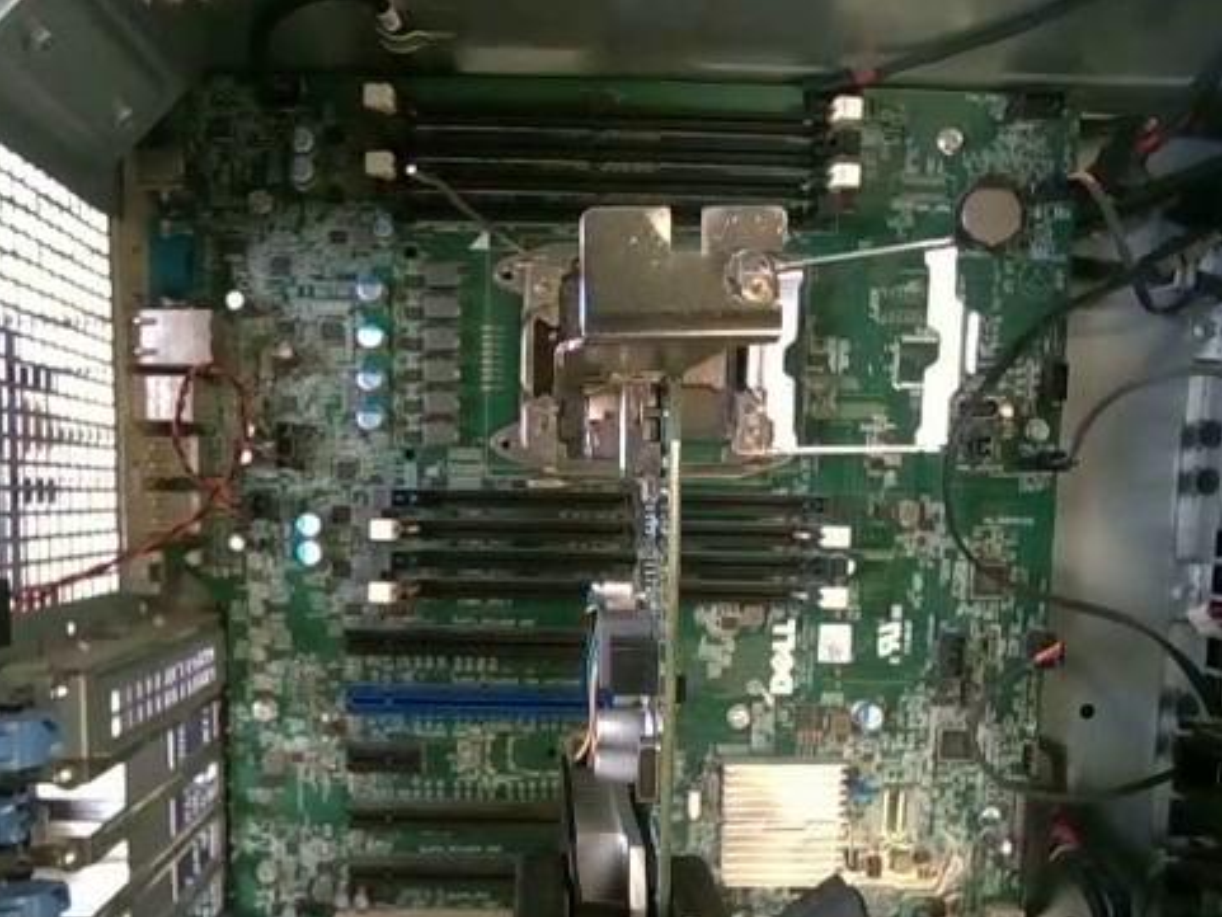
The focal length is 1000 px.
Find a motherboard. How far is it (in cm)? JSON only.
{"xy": [433, 522], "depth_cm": 33.5}
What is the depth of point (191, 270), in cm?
32.8
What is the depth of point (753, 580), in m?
0.34
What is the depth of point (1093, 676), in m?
0.36
